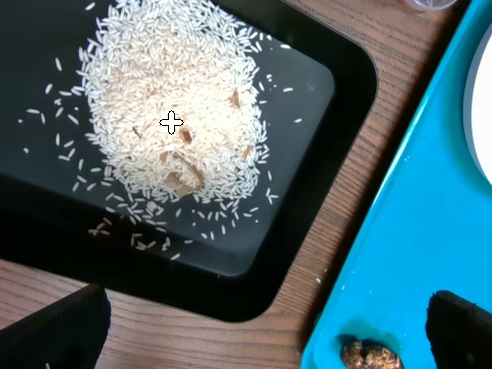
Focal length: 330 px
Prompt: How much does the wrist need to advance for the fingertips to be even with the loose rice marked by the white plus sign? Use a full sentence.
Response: The axial distance from the jaws to the loose rice marked by the white plus sign is 0.133 m.

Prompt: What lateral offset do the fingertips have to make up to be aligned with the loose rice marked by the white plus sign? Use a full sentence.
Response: With respect to the gripper tips, the lateral displacement of the loose rice marked by the white plus sign is 0.061 m to the left.

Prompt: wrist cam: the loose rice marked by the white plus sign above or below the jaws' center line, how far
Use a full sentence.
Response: The up/down offset of the loose rice marked by the white plus sign from the tool axis, in the end effector's frame, is 0.016 m up.

